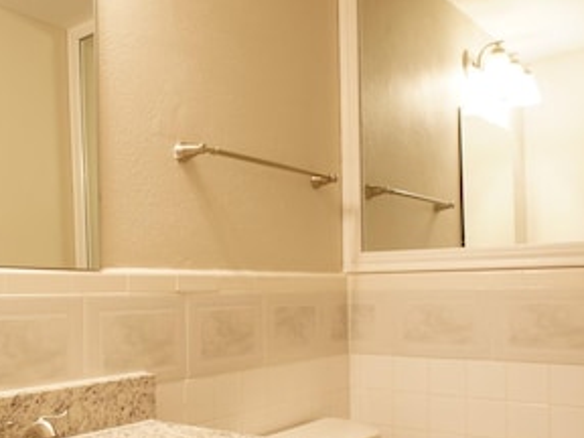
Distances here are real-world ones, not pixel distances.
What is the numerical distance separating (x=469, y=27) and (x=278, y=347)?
1.19m

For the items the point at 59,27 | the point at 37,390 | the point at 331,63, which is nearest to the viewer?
the point at 37,390

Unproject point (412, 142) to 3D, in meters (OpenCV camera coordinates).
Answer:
(0.38, -0.24, 2.16)

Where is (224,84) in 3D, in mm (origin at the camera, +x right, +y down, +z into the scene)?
(-174, -328, 1591)

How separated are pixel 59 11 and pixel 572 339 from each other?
4.71 feet

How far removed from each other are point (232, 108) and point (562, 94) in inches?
37.2

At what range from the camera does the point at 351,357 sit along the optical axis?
199 centimetres

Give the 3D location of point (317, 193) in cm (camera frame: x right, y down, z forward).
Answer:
(7, -7, 193)

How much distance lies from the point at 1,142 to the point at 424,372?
1327 millimetres

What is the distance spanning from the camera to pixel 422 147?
2163 millimetres

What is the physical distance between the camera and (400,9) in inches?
85.1

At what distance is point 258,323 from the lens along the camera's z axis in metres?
1.59

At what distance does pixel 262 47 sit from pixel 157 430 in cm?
107

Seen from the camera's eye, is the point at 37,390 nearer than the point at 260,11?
Yes

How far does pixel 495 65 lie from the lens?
2.07 metres

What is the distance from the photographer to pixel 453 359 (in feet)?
6.05

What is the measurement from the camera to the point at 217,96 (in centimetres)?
157

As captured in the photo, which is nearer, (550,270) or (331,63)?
(550,270)

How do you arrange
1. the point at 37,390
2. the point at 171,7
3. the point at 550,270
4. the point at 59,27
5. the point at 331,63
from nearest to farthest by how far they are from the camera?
the point at 37,390 < the point at 59,27 < the point at 171,7 < the point at 550,270 < the point at 331,63

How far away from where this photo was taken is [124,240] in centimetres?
127

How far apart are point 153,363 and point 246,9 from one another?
3.13 ft

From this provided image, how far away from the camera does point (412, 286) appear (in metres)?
1.92
